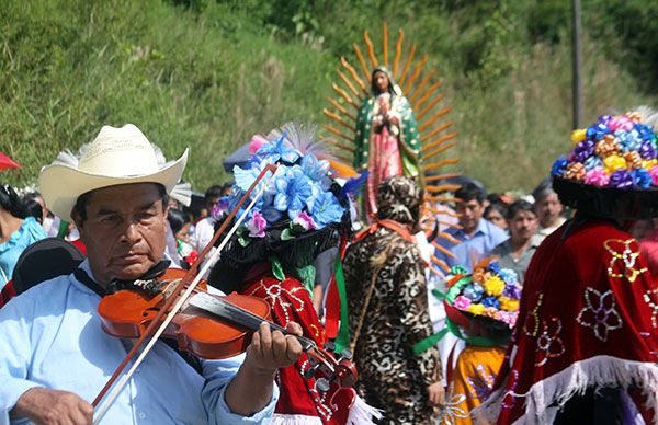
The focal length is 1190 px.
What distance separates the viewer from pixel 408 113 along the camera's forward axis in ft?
37.7

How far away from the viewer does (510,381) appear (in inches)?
207

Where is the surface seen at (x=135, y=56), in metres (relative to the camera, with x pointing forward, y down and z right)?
(15.22, -2.01, -2.48)

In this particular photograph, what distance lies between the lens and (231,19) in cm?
1912

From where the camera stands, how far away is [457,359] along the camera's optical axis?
644 centimetres

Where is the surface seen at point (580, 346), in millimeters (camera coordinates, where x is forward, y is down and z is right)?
(5043, 571, 1070)

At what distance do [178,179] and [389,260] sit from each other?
114 inches

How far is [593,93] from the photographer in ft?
89.6

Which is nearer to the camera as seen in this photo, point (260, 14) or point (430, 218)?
point (430, 218)

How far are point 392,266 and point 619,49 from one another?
24997 millimetres

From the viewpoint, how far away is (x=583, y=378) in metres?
4.99

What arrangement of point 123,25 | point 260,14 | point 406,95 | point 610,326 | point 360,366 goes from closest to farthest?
1. point 610,326
2. point 360,366
3. point 406,95
4. point 123,25
5. point 260,14

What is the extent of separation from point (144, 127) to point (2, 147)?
2.61 meters

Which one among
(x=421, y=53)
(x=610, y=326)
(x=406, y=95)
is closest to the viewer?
(x=610, y=326)

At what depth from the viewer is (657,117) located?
5.52m

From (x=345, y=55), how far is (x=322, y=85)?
2.26m

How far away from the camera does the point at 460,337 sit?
6.51m

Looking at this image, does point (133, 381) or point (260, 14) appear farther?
point (260, 14)

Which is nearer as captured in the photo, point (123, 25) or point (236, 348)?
point (236, 348)

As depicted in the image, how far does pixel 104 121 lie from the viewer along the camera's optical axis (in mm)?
13031

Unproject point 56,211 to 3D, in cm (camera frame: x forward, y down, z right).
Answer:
(372, 0, -86)

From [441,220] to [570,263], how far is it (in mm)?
6408

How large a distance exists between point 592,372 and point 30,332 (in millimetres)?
2581
